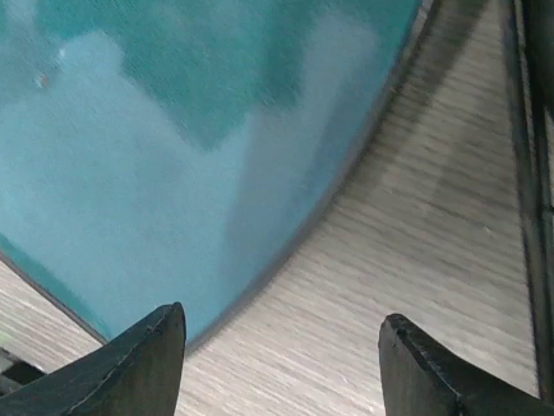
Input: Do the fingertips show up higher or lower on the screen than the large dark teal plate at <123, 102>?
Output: lower
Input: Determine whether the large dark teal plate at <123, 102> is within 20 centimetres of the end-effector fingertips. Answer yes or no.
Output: yes
